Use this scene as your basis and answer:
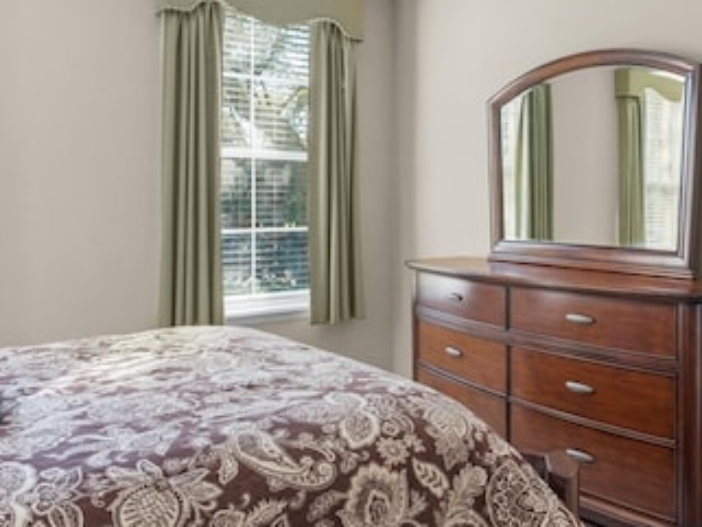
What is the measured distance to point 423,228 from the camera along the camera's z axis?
4.34 metres

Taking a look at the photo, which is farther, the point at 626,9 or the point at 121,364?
the point at 626,9

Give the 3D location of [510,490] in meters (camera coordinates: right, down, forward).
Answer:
(0.36, 0.51, 1.60)

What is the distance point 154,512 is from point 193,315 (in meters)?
2.54

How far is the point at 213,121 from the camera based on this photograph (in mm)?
3780

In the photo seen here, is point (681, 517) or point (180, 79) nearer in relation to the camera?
point (681, 517)

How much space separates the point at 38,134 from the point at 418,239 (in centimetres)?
211

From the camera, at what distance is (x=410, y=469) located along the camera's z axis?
1.52 metres

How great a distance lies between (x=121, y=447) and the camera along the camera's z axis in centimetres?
144

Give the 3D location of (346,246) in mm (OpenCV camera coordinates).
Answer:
(-8, -112, 4276)

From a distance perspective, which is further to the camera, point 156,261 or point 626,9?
point 156,261

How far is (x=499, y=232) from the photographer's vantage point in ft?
11.9

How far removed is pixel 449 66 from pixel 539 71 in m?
0.82

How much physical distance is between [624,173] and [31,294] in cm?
275

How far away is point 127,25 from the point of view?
11.9 ft

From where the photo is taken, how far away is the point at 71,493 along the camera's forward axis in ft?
4.19

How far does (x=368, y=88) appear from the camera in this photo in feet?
14.5

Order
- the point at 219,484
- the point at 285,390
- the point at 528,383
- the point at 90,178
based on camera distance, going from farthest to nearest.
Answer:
the point at 90,178 → the point at 528,383 → the point at 285,390 → the point at 219,484

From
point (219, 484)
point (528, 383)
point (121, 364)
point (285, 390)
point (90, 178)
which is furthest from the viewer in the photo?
point (90, 178)

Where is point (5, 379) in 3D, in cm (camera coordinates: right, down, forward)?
(-90, 30, 207)

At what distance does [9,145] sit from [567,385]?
2677 mm

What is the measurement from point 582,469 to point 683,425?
472 millimetres

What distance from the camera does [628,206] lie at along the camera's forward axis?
114 inches
